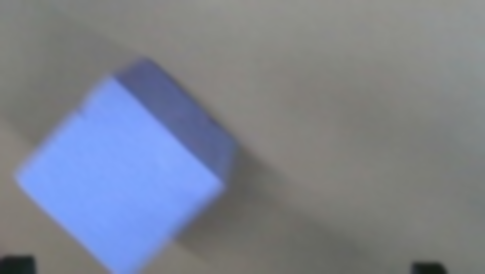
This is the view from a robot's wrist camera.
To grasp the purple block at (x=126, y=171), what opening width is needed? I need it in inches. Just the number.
3.1
